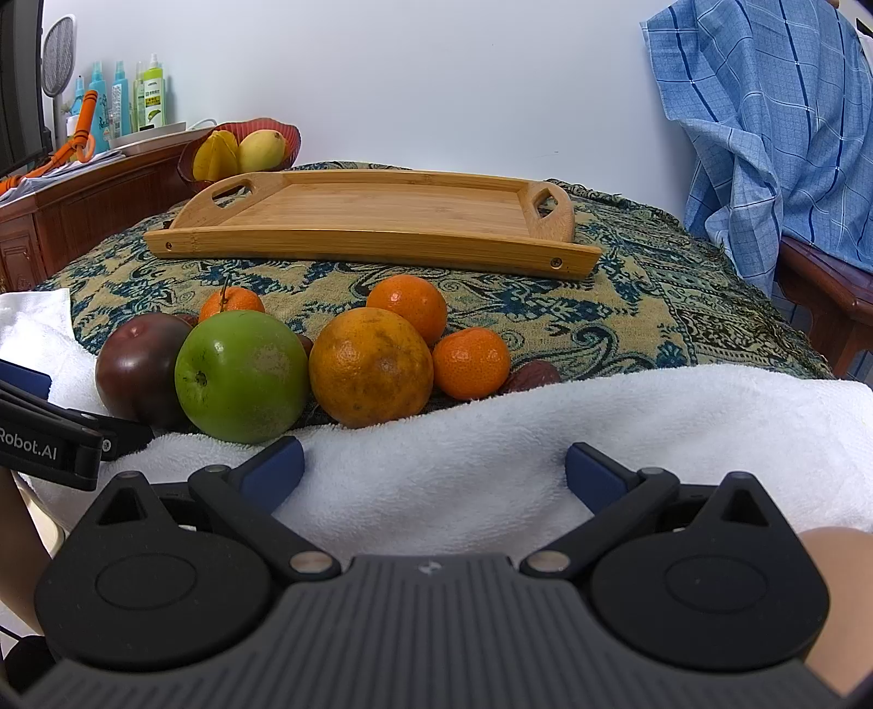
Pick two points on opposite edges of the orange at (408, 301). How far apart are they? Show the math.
True size ≈ 3.9 cm
Endpoints: (379, 282), (446, 325)
Size in the image = √((446 − 379)² + (325 − 282)²) = 80 px
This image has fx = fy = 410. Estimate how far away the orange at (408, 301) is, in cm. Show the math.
Depth = focal length × true size / size in the image = 410 × 3.9 / 80 = 20.0 cm
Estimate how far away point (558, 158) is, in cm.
69.6
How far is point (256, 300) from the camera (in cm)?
21.2
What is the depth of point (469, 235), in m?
0.266
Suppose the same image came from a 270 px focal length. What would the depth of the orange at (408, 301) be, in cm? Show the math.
Depth = focal length × true size / size in the image = 270 × 3.9 / 80 = 13.2 cm
